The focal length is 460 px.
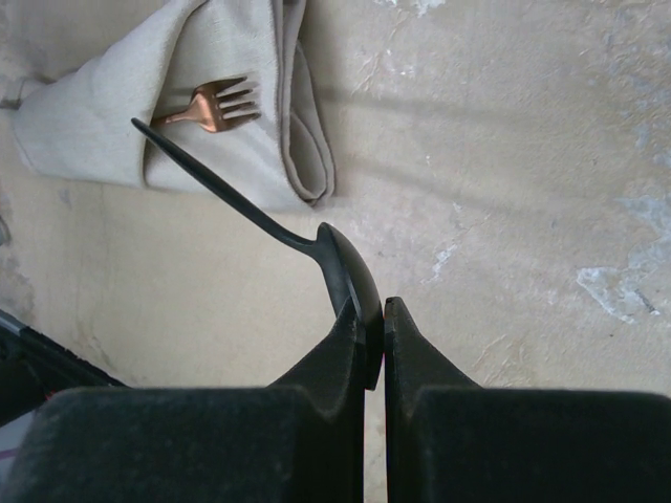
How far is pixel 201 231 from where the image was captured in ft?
1.07

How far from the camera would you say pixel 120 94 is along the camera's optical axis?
0.881 ft

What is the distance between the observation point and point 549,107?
0.606ft

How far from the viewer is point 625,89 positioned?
168 millimetres

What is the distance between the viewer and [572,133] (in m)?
0.18

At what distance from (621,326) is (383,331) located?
146 millimetres

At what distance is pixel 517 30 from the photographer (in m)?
0.18

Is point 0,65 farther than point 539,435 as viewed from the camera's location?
Yes

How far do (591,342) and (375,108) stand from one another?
15.5 cm

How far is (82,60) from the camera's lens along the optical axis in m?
0.34

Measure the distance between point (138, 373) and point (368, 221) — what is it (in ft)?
1.00

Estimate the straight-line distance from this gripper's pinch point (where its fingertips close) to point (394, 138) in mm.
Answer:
109

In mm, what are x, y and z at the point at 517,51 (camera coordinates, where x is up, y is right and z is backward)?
(84, 76, -185)

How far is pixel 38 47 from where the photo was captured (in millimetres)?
359

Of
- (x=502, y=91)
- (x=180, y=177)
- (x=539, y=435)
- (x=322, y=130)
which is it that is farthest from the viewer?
(x=180, y=177)

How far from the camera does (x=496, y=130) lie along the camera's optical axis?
0.655 feet

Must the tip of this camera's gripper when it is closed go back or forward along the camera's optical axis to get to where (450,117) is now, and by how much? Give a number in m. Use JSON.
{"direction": "forward", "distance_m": 0.060}

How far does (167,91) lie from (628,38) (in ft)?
0.74

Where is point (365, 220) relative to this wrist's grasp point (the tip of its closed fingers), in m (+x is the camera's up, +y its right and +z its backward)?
(0.035, 0.004, -0.103)

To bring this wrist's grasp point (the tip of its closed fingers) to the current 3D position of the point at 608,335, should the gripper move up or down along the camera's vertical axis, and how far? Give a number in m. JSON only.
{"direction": "down", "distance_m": 0.022}

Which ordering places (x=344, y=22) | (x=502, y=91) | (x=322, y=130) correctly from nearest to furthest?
(x=502, y=91)
(x=344, y=22)
(x=322, y=130)

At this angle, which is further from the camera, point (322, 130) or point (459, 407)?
point (322, 130)

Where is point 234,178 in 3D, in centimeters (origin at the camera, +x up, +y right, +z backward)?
(4.2, -5.8, -27.0)

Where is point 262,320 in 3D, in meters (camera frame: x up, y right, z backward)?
(-0.048, -0.050, -0.324)

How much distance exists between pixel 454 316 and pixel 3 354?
0.55 metres

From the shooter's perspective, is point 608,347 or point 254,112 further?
point 254,112

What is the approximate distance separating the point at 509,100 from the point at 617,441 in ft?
0.62
